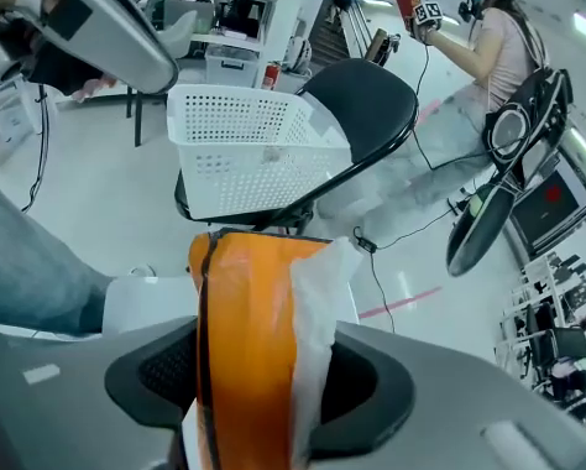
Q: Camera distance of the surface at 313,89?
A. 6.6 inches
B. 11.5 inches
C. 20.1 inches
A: C. 20.1 inches
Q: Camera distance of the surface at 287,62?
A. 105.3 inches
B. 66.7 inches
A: B. 66.7 inches
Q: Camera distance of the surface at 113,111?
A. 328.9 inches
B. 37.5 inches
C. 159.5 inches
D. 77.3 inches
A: B. 37.5 inches
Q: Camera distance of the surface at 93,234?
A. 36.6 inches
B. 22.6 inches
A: B. 22.6 inches
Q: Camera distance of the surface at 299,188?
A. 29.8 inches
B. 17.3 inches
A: B. 17.3 inches
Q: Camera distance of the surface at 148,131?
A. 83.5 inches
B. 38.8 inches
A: B. 38.8 inches
